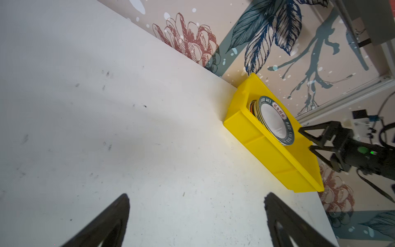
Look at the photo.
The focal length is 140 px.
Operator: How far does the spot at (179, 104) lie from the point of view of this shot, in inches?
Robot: Looks like 14.7 in.
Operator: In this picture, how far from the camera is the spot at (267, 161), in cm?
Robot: It's about 45.2 cm away.
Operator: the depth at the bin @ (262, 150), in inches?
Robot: Estimated at 16.9 in.
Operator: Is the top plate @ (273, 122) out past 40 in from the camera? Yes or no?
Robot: no
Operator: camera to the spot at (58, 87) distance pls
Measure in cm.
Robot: Estimated at 23.3 cm.
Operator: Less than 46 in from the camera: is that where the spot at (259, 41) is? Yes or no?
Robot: yes
